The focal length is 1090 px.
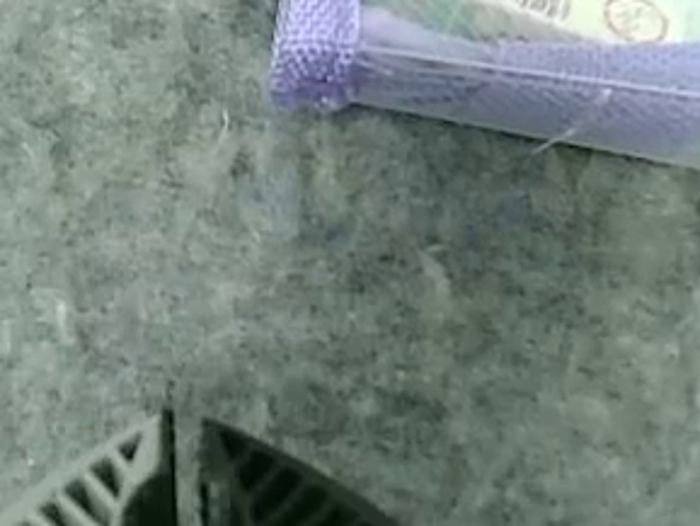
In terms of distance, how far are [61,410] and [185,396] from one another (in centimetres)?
1.8

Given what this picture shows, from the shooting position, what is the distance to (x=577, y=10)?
0.175 meters

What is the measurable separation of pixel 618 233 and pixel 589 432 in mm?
33

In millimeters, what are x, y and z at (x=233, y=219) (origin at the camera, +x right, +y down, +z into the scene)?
(-18, -7, 169)

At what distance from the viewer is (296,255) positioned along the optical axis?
169 mm

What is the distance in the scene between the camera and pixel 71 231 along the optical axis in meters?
0.164

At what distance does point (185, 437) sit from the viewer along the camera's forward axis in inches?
6.19

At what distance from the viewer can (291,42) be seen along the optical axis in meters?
0.164

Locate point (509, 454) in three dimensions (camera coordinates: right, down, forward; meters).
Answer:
(0.024, 0.028, 0.164)

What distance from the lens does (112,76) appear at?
0.174 m

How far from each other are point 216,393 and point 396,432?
0.089ft

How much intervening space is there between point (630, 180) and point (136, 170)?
3.16 inches

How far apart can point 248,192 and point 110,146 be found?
23mm

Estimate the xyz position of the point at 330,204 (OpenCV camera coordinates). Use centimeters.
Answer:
(-0.3, -0.9, 17.3)

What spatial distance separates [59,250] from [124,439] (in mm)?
48

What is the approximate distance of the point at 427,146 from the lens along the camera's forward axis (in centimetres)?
17.9

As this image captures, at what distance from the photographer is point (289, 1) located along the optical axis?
166mm

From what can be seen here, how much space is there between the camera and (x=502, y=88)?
0.172 meters
